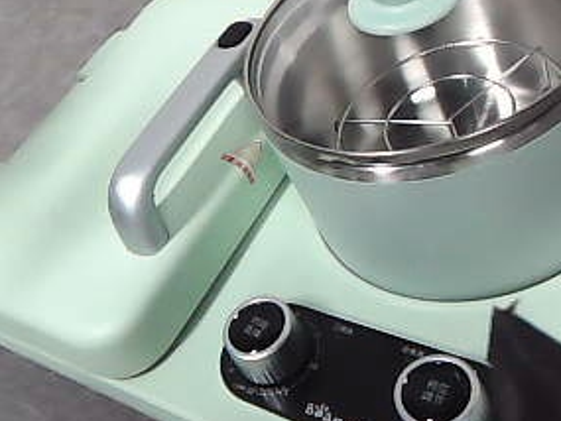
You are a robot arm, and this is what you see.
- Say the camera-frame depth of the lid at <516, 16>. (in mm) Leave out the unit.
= 381
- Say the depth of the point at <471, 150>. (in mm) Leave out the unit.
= 324
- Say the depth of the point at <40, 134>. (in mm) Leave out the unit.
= 536
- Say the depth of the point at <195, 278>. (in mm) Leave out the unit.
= 431
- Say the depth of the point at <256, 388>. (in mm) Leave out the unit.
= 395
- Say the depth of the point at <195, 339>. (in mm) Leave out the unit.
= 425
